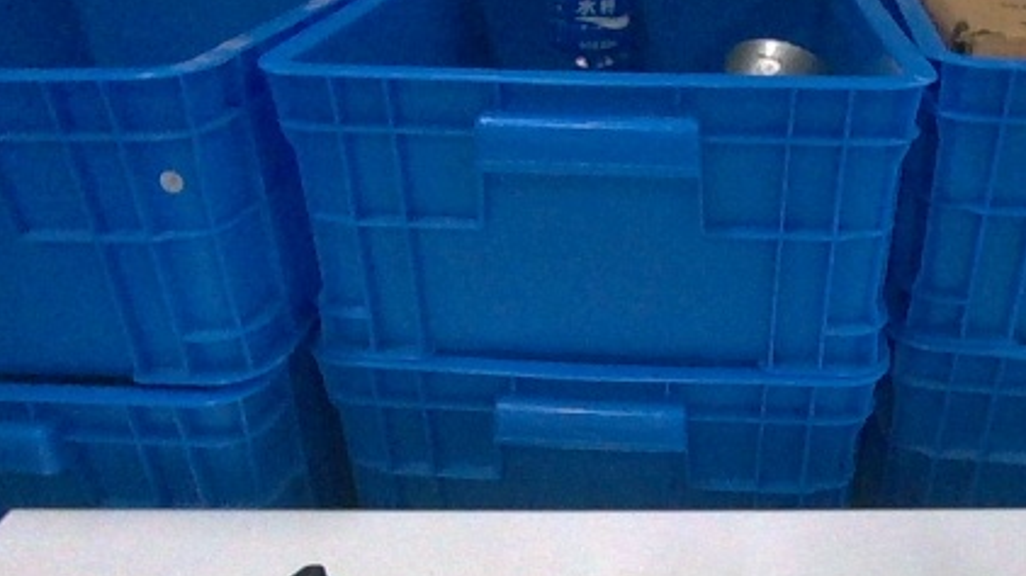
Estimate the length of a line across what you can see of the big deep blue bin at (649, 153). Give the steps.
Real span ≈ 28.7 cm
Endpoints: (295, 145), (901, 159)
Apparent span = √((901 - 295)² + (159 - 145)²) = 606 px
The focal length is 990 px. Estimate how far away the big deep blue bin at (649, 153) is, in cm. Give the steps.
Depth = focal length × real span / apparent span = 990 × 28.7 / 606 = 46.9 cm
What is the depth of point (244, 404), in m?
0.499
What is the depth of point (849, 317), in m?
0.508
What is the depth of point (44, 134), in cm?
42.8
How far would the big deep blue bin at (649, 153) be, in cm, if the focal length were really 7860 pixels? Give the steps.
Depth = focal length × real span / apparent span = 7860 × 28.7 / 606 = 372.2 cm
